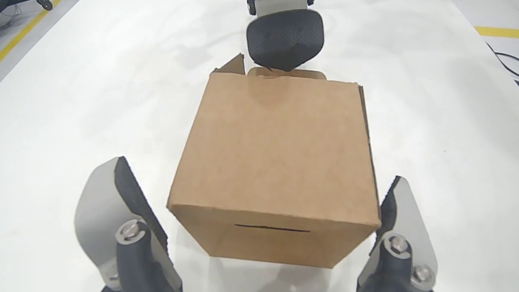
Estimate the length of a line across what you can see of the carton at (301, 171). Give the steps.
Actual size ≈ 8.1 cm
Endpoints: (185, 146), (377, 188)
Size in the image = √((377 − 185)² + (188 − 146)²) = 197 px
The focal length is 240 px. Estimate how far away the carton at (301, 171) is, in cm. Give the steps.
Depth = focal length × actual size / size in the image = 240 × 8.1 / 197 = 9.9 cm
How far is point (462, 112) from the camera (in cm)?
22.7
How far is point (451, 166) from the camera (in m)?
0.194
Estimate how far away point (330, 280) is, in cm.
14.9
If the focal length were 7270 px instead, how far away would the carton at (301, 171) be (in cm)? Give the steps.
Depth = focal length × actual size / size in the image = 7270 × 8.1 / 197 = 298.9 cm
